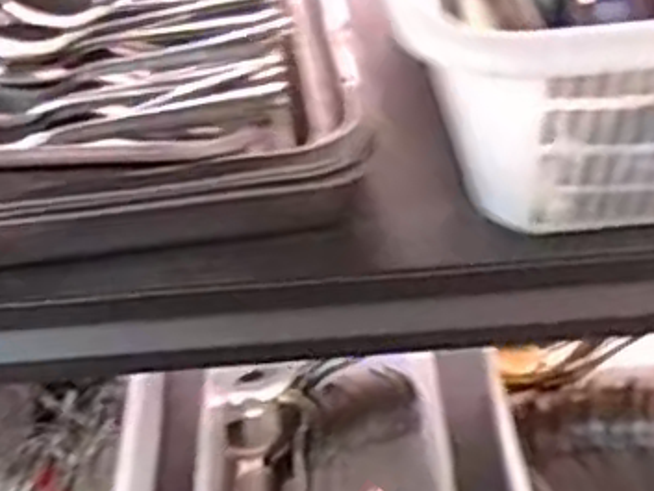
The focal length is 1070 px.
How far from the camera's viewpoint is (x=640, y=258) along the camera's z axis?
50.2 centimetres

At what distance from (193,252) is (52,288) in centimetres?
6.9

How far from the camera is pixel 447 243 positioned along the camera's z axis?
52.7 cm

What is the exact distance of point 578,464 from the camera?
81.8cm

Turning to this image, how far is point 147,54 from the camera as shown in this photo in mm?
564

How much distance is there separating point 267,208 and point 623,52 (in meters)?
0.187

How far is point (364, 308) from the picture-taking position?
510 millimetres

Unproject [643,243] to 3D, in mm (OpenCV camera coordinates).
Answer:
(148, -1, 497)

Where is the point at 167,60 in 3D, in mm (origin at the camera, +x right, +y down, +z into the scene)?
(-83, -97, 557)

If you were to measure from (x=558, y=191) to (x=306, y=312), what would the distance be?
0.133 metres

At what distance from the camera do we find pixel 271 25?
0.566 meters

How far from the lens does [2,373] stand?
0.524 meters

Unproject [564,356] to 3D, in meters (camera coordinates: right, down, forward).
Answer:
(0.190, 0.088, 0.856)

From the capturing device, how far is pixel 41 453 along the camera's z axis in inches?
32.18

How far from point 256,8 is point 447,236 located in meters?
0.169

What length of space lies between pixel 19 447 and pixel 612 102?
0.570m

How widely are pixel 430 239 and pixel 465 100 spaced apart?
0.293 feet

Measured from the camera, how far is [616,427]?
823mm
